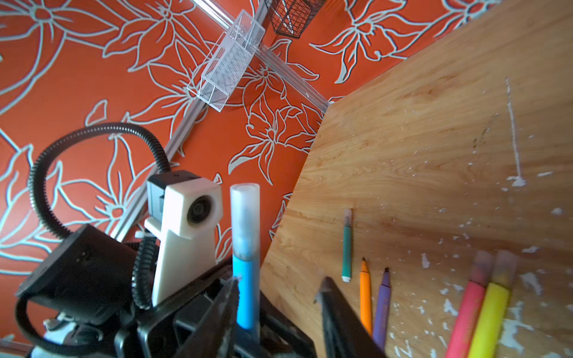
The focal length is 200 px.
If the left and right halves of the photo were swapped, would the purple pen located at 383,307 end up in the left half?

yes

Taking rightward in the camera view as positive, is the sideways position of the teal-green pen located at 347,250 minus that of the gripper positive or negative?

positive

